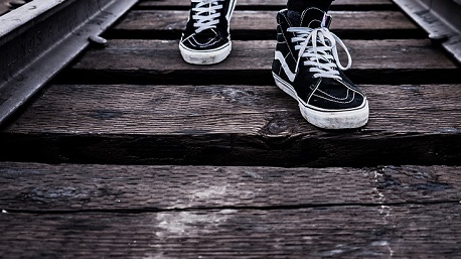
> Grasp planning: width of the black high-top sneaker at <316, 71>?
around 13 cm
> Tell me how far into the scene the black high-top sneaker at <316, 71> sits, measured from the camera.
around 128 cm
